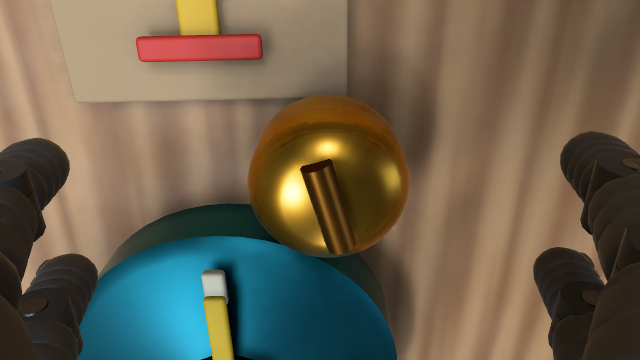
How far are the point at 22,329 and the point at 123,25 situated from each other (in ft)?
0.509

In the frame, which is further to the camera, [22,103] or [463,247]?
[463,247]

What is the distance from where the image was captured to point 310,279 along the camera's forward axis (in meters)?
0.213

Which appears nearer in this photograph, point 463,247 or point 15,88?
point 15,88

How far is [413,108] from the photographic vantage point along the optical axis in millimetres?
214

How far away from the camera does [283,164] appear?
0.571 feet

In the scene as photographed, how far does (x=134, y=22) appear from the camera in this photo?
19.0cm

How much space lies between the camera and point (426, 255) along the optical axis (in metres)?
0.249

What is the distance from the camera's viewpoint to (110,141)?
0.724 ft

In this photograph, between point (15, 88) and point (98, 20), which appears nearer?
point (98, 20)

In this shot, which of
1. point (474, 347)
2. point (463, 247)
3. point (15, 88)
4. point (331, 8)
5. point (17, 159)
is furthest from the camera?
point (474, 347)

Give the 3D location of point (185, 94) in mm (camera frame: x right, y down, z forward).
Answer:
(-58, -37, 203)

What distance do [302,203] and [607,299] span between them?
0.120 metres

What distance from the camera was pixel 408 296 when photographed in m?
0.261

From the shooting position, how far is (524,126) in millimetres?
218

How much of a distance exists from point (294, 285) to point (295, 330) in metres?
0.025

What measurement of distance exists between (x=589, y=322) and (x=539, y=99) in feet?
0.422

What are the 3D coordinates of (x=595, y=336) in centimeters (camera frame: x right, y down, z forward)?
(3.7, 2.1, 6.3)

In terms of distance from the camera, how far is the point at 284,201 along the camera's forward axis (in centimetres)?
17.8

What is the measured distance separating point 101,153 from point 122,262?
0.053m

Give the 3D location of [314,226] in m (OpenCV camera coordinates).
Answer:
(-0.002, 0.018, 0.183)

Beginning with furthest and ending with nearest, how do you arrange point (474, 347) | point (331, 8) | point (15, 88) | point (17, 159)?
point (474, 347)
point (15, 88)
point (331, 8)
point (17, 159)
